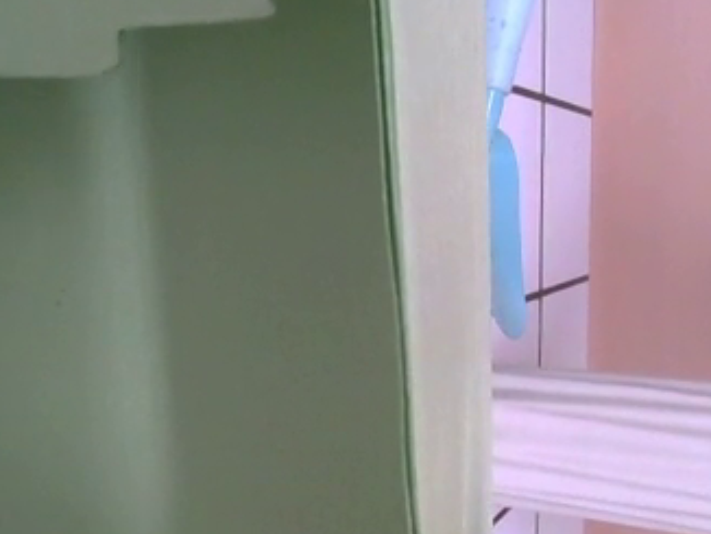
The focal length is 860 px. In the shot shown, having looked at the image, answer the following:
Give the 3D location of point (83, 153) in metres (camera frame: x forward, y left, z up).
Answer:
(0.129, 0.039, 0.016)

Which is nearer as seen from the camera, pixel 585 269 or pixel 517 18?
pixel 517 18

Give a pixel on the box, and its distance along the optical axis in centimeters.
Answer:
[155, 317], 12.7 centimeters

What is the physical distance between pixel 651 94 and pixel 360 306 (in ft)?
1.560

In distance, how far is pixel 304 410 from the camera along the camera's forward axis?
0.118 metres

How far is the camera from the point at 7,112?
13.3 cm

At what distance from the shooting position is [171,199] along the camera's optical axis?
124mm

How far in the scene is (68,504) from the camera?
0.140m

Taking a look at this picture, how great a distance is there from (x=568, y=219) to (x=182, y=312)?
38.7 centimetres

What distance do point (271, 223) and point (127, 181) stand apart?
0.024 m

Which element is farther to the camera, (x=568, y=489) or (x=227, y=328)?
(x=568, y=489)

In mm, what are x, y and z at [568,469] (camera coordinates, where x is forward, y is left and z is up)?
(318, -80, -77)

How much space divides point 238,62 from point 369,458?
55 mm

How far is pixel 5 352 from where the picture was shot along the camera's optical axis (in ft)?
0.457

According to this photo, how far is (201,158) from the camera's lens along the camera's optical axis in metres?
0.121

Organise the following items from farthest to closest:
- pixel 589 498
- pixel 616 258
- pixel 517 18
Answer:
pixel 616 258 > pixel 517 18 > pixel 589 498

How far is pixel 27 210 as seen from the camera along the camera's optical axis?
0.439ft

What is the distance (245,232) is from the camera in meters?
0.119
